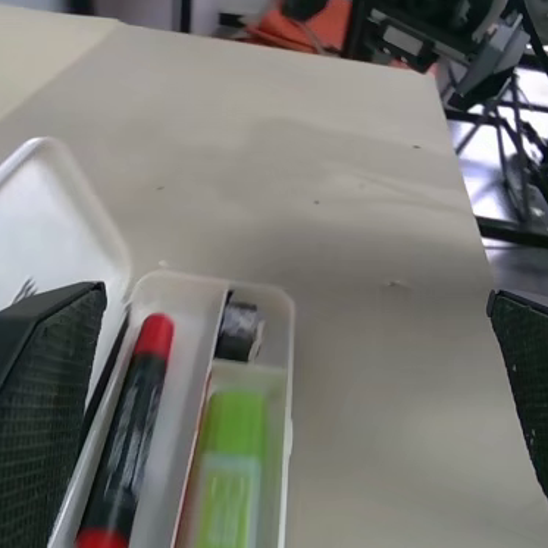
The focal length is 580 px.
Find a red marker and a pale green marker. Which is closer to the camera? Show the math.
Red marker: at (103, 536), depth ≈ 19.4 cm
Pale green marker: at (231, 445), depth ≈ 23.1 cm
Comparison: 19.4 < 23.1
Closer: red marker
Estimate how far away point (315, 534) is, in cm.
21.7
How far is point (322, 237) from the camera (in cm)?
36.9
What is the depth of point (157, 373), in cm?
25.5
